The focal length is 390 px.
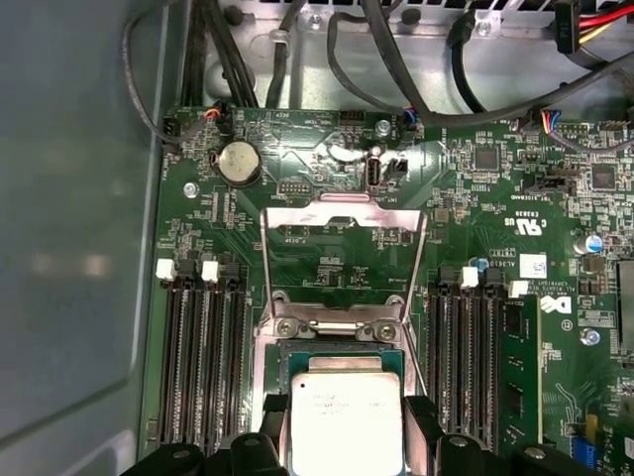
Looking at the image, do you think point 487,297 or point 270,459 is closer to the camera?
point 270,459

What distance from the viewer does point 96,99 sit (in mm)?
143

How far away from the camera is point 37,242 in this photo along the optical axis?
11.6cm

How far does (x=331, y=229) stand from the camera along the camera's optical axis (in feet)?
0.63

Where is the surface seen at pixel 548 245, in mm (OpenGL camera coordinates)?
(113, -1, -190)

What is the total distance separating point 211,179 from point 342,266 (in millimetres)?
78

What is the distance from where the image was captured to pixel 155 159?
0.19 m

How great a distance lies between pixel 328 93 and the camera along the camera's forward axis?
21.4 cm

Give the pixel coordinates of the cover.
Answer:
[391, 223]

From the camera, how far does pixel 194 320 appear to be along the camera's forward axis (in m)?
0.18

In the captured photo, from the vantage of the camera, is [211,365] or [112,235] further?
[211,365]

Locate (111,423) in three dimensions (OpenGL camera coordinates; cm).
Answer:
(-8.7, -7.6, -16.3)

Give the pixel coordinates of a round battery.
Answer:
[240, 164]

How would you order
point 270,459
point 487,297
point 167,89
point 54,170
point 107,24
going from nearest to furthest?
point 270,459, point 54,170, point 107,24, point 487,297, point 167,89

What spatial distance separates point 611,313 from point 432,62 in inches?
6.17

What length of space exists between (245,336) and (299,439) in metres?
0.06

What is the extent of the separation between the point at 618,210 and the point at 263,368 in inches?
7.46

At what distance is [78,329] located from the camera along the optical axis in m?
0.14

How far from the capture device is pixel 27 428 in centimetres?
11.6
